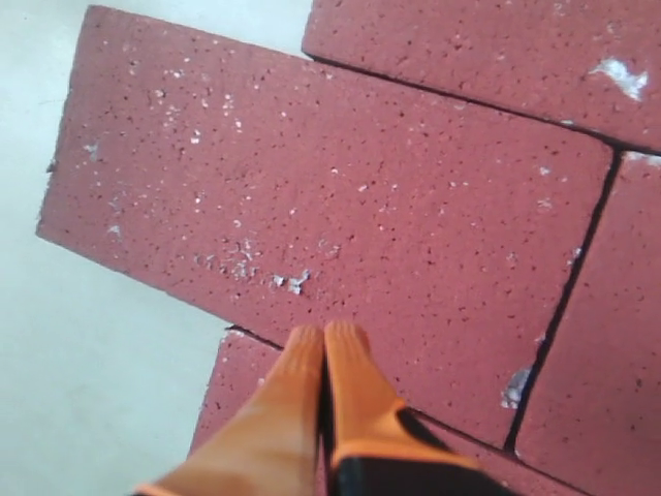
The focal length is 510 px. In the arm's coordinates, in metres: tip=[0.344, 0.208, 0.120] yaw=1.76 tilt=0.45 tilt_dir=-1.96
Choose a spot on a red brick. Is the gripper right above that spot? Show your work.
Red brick: pixel (591, 429)
Where the gripper would land: (406, 285)
Offset right in the image ~ 0.067 m
Offset up in the image ~ -0.044 m
Image right, in the arm's axes = (cos(yaw), sin(yaw)) = (cos(1.76), sin(1.76)) = (-0.188, 0.982)
Image up, in the arm's axes = (-sin(yaw), cos(yaw)) = (-0.982, -0.188)
Move = offset right * image right + offset up * image up = 0.067 * (-0.188, 0.982) + (-0.044) * (-0.982, -0.188) = (0.031, 0.074) m
Target = tip + move = (0.344, 0.208) + (0.031, 0.074) = (0.375, 0.282) m
Length of the move = sqrt(0.031**2 + 0.074**2) = 0.080 m
Lined up (within 0.02 m)? 0.080 >= 0.02, so no
